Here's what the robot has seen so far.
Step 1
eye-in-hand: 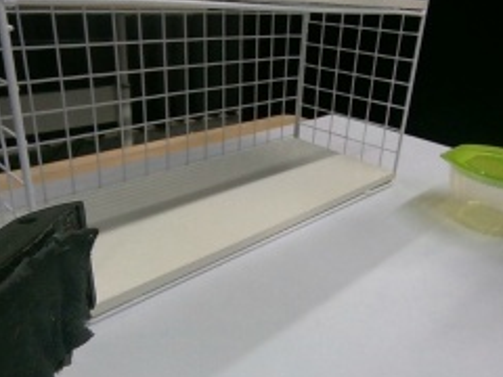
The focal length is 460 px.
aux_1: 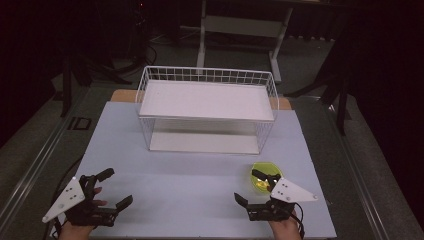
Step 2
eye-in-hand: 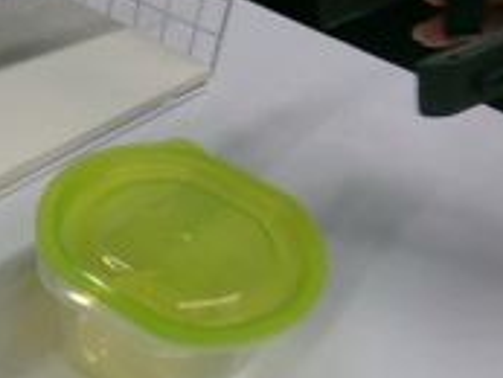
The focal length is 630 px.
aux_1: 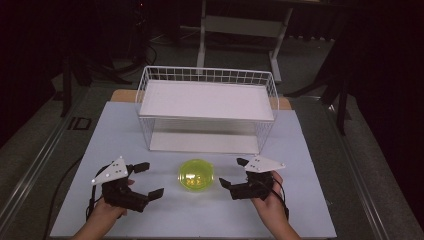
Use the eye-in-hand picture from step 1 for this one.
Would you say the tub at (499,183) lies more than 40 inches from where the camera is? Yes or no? No.
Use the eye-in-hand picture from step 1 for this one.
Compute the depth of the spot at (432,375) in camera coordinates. About 10.2 inches.
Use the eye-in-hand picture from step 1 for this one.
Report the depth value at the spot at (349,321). About 11.9 inches.
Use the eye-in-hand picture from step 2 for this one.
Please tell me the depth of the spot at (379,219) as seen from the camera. About 15.3 inches.
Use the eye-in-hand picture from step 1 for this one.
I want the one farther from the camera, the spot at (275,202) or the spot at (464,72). The spot at (464,72).
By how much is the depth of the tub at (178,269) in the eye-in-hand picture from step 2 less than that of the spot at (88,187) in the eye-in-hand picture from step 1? 8.7 inches.
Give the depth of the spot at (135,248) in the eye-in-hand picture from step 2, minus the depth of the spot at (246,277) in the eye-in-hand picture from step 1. -4.8 inches.
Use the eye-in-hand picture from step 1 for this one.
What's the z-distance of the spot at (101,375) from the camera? About 9.9 inches.
